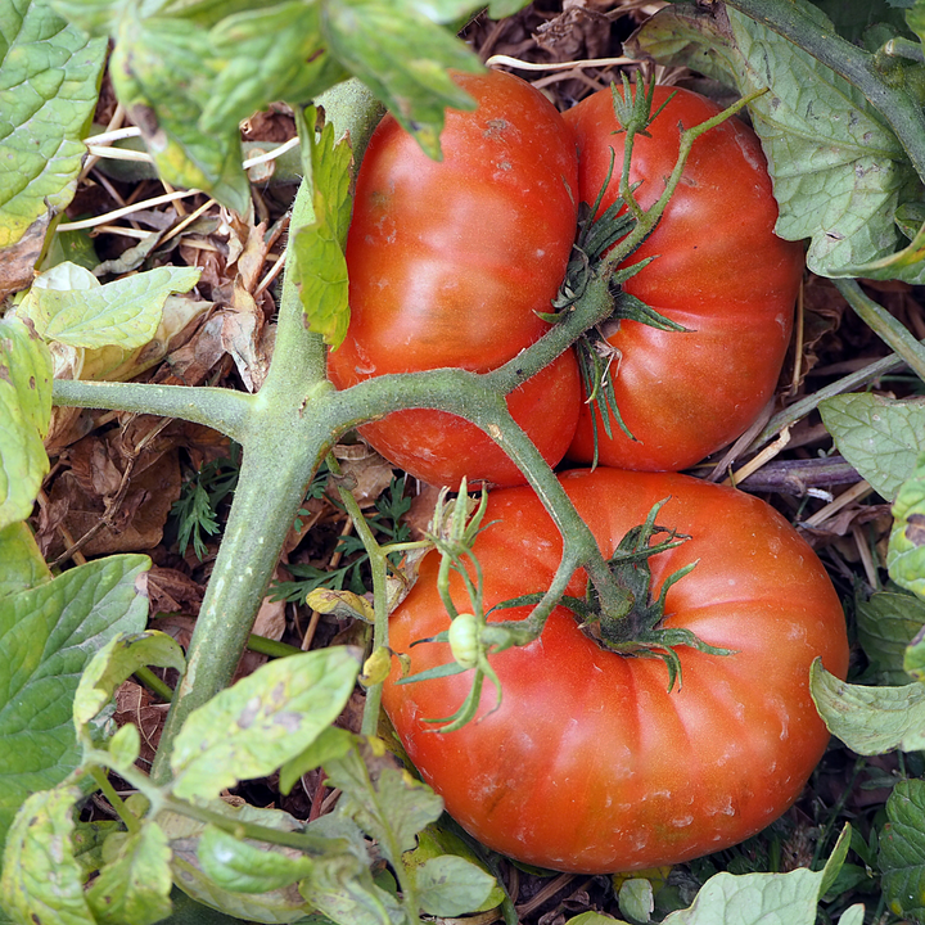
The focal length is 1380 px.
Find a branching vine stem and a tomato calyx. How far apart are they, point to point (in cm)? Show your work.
Branching vine stem: pixel (311, 434), depth ≈ 30.6 cm
Tomato calyx: pixel (643, 604), depth ≈ 33.5 cm
Gap in the image plane ≈ 8.7 cm
Depth gap = 33.5 - 30.6 = 2.9 cm
Distance = sqrt(gap in the image plane^2 + depth gap^2) = sqrt(8.7^2 + 2.9^2) = 9.2 cm
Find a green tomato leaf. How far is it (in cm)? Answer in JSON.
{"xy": [325, 238], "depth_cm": 28.4}
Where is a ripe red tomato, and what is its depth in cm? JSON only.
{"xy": [619, 711], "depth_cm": 31.9}
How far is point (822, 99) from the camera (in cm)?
33.6
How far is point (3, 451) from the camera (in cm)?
28.9
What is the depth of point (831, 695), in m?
0.316
